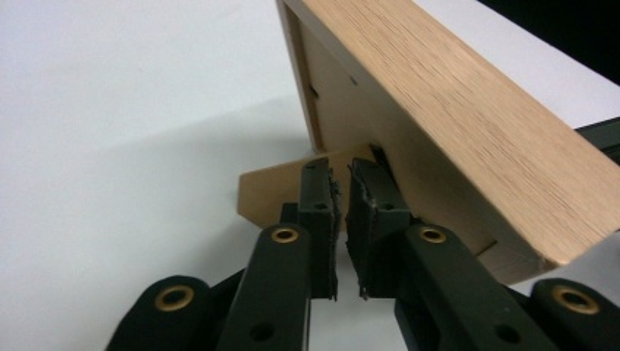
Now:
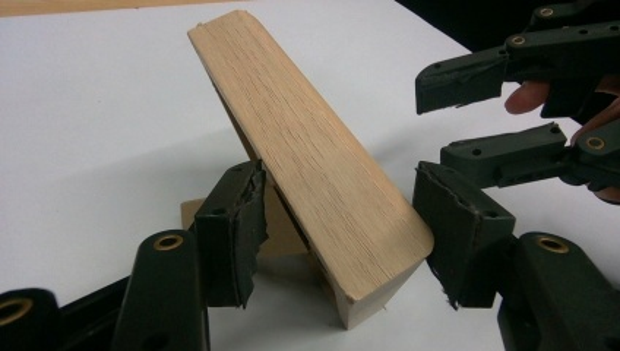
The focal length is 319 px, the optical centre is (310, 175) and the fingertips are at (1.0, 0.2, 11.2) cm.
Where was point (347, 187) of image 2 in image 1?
[512, 125]
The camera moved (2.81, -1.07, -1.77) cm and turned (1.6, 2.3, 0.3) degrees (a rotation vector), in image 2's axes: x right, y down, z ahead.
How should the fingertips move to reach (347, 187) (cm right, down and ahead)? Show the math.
Match in image 1: (512, 125)
Lens distortion: small
Corrected for the turn = (512, 125) rotated by (-1.6, -2.3, -0.3) degrees = (494, 134)
Shift in x = 494 - 347 = 147 px
Pixels from centre = 494 - 310 = 184 px
Depth = (focal length * move right - pixels from centre * move ahead) / shift = (319 * 2.81 - 184 * (-1.77)) / 147 = (896.39 - (-325.68)) / 147 = 1222.07 / 147 = 8.3 cm
Right of the camera = (x - centre x) * depth / focal length = (347 - 310) * 8.3 / 319 = 1.0 cm
Down from the camera = (y - centre y) * depth / focal length = (187 - 175) * 8.3 / 319 = 0.3 cm
From the fingertips = (right, down, depth) - fingertips = (1.0, 0.3, 8.3) - (1.0, 0.2, 11.2) = (0.0, 0.1, -2.9) cm
Between the fingers? maybe
